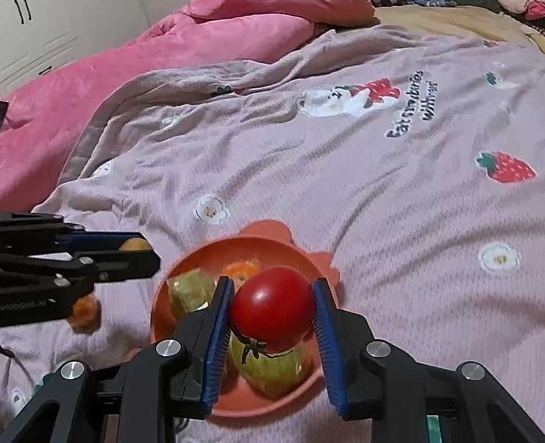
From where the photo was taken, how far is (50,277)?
12.4 cm

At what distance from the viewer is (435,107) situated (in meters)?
0.394

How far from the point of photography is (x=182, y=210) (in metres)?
0.322

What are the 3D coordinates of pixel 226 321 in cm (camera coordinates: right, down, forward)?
(-1.5, 3.3, 10.1)

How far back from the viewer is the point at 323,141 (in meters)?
0.367

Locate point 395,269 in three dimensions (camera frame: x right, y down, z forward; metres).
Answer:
(0.093, 0.037, 0.229)

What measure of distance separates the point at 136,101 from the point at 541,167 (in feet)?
1.892

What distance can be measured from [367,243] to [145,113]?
0.409m

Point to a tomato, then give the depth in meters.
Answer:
(272,309), 0.103 meters

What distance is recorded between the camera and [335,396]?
6.9 cm

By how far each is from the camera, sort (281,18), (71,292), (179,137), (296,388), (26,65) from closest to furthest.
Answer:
1. (71,292)
2. (296,388)
3. (179,137)
4. (281,18)
5. (26,65)

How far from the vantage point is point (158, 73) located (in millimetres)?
466

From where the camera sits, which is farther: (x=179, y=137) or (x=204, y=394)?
(x=179, y=137)

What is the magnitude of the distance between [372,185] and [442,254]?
104mm

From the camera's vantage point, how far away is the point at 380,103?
44.0 centimetres

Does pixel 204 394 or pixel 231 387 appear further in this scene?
pixel 231 387

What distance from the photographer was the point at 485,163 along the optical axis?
28.7 cm

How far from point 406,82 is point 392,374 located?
0.536 m
